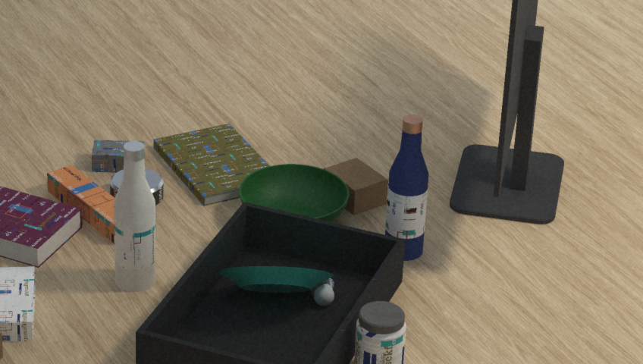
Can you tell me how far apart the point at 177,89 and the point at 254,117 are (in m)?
0.168

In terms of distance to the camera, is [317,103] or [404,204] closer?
[404,204]

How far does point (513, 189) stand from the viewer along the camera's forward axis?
10.443 feet

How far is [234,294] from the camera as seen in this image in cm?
290.2

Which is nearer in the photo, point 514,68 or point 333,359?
point 333,359

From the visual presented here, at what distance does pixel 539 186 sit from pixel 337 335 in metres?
0.634

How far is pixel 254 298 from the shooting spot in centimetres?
289.5

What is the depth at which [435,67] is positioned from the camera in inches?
140.55

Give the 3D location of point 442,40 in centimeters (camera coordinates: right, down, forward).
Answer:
(22.6, -26.4, 366.8)

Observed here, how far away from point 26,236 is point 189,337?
1.089 feet

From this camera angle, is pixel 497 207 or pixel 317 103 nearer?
pixel 497 207

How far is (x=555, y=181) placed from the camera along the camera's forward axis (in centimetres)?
321.1

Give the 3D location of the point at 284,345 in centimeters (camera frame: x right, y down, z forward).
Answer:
(-5.2, 23.3, 279.5)

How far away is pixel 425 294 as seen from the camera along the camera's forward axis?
292.7 centimetres

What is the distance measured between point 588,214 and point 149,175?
705 mm

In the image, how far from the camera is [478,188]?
125.30 inches

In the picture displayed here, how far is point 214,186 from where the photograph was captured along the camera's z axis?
3142mm
